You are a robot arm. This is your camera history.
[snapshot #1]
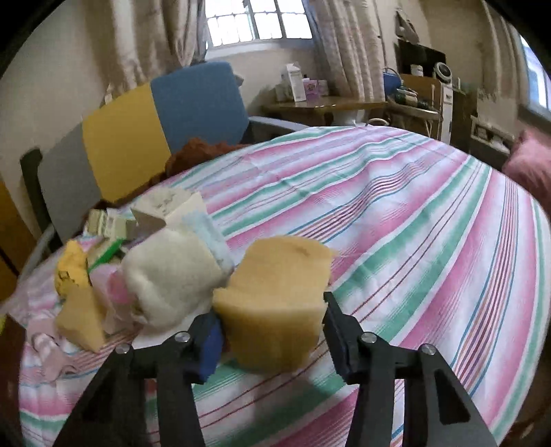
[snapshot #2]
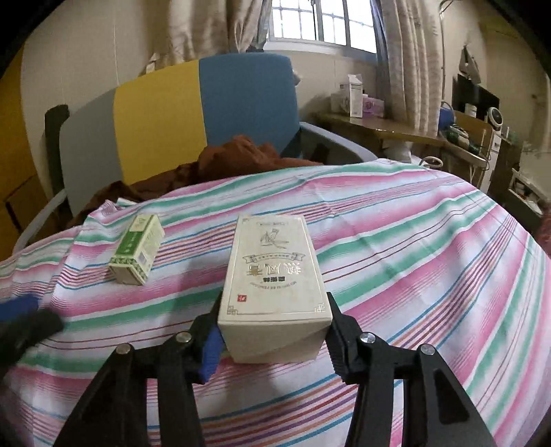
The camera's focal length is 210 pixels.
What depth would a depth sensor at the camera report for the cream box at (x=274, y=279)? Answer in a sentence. Measured from the camera, the cream box at (x=274, y=279) is 3.9 inches away.
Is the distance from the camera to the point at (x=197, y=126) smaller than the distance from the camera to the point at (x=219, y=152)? Nope
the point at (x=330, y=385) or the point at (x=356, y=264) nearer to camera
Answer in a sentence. For the point at (x=330, y=385) versus the point at (x=356, y=264), closer to the camera is the point at (x=330, y=385).
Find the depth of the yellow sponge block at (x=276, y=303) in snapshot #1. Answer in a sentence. The image puts the yellow sponge block at (x=276, y=303) in snapshot #1 at a depth of 3.6 inches.
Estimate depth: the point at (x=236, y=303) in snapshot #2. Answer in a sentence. The z-distance from the camera to the point at (x=236, y=303) in snapshot #2 is 3.4 inches.
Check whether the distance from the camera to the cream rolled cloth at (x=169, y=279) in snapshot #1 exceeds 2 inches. Yep
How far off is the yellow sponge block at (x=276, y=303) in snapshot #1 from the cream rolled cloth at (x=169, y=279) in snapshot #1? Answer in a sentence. A straight line from the cream rolled cloth at (x=169, y=279) in snapshot #1 to the yellow sponge block at (x=276, y=303) in snapshot #1 would be 2.4 inches long.
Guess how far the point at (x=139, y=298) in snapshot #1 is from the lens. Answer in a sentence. The depth of the point at (x=139, y=298) in snapshot #1 is 3.8 inches.
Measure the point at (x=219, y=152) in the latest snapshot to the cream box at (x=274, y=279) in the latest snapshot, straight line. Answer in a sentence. The point at (x=219, y=152) in the latest snapshot and the cream box at (x=274, y=279) in the latest snapshot sit about 12.6 inches from each other.
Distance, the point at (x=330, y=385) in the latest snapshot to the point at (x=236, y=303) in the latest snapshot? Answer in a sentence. The point at (x=330, y=385) in the latest snapshot and the point at (x=236, y=303) in the latest snapshot sit about 3.2 inches from each other.
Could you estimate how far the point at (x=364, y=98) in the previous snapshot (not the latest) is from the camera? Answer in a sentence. The camera is separated from the point at (x=364, y=98) in the previous snapshot (not the latest) by 39.2 inches.
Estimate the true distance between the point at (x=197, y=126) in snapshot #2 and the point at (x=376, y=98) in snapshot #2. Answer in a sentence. The real-world distance between the point at (x=197, y=126) in snapshot #2 and the point at (x=376, y=98) in snapshot #2 is approximately 44.0 inches.
